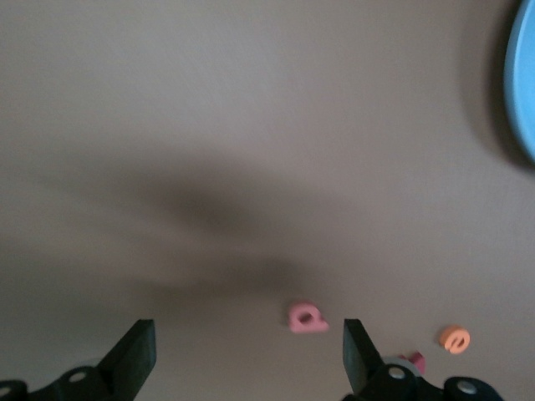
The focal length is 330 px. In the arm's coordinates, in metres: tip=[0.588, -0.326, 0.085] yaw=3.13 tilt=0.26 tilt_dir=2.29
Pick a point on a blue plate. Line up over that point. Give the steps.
Blue plate: pixel (519, 77)
Where the gripper would land: (235, 254)
Offset right in the picture ≈ 0.214 m
Offset up in the picture ≈ 0.126 m
Picture right, in the arm's axes = (cos(yaw), sin(yaw)) = (cos(3.13), sin(3.13)) = (-1.000, 0.012)
Picture up, in the arm's axes = (-sin(yaw), cos(yaw)) = (-0.012, -1.000)
Move = offset right × picture right + offset up × picture up = 0.214 × (-1.000, 0.012) + 0.126 × (-0.012, -1.000) = (-0.216, -0.123) m
Target = tip + move = (0.588, -0.326) + (-0.216, -0.123) = (0.372, -0.449) m
Distance to move = √((-0.216)² + (-0.123)²) = 0.249 m
Lined up before the move (within 0.02 m)? 0.249 ≥ 0.02, so no
